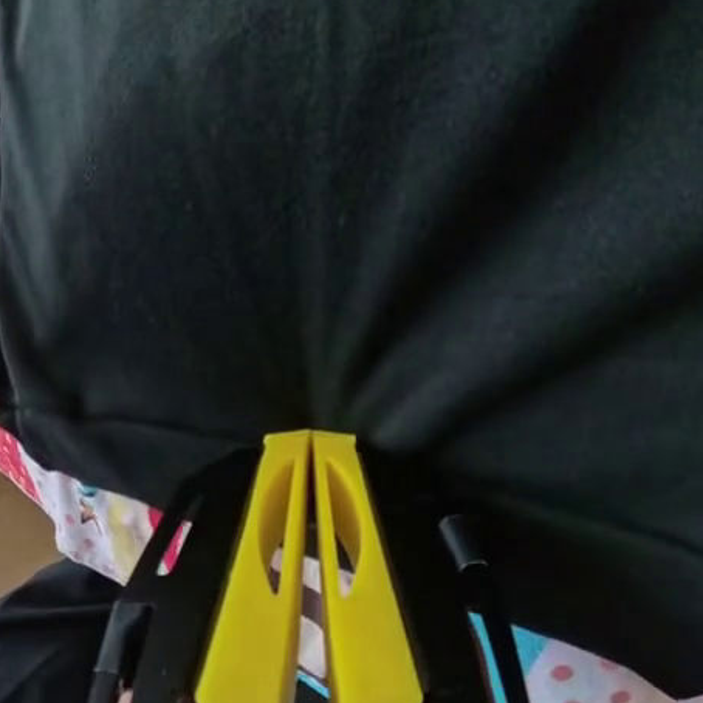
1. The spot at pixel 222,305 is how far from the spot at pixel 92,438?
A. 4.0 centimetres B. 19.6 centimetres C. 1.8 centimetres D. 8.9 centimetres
D
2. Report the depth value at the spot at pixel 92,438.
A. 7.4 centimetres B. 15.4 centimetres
B
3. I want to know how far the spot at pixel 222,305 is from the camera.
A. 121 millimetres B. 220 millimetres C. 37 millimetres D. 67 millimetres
A
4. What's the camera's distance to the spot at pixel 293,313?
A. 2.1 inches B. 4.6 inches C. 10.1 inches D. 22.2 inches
B
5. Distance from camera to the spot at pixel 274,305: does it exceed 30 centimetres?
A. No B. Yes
A
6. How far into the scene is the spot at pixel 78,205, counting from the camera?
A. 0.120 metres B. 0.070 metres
A
